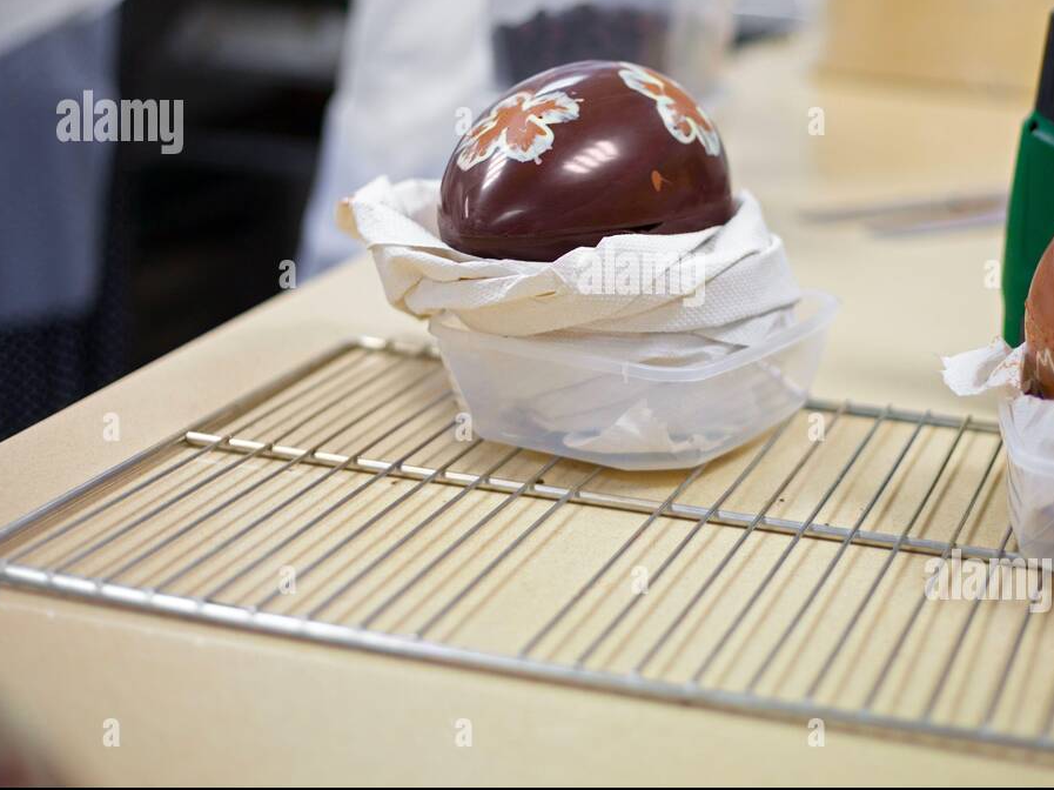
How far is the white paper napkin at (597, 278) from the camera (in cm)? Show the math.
Opposite edges: (373, 263), (796, 281)
Real size ≈ 21.3 cm
Apparent size = sqrt((796 - 373)^2 + (281 - 263)^2) = 423 px
Focal length ≈ 1510 px
Depth = focal length * real size / apparent size = 1510 * 21.3 / 423 = 76.0 cm
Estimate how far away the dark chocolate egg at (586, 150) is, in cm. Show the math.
Opposite edges: (439, 199), (722, 140)
Real size ≈ 14.8 cm
Apparent size = sqrt((722 - 439)^2 + (199 - 140)^2) = 289 px
Depth = focal length * real size / apparent size = 1510 * 14.8 / 289 = 77.3 cm
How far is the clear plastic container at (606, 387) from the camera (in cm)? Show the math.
Opposite edges: (433, 341), (833, 310)
Real size ≈ 20.4 cm
Apparent size = sqrt((833 - 433)^2 + (341 - 310)^2) = 401 px
Depth = focal length * real size / apparent size = 1510 * 20.4 / 401 = 76.8 cm
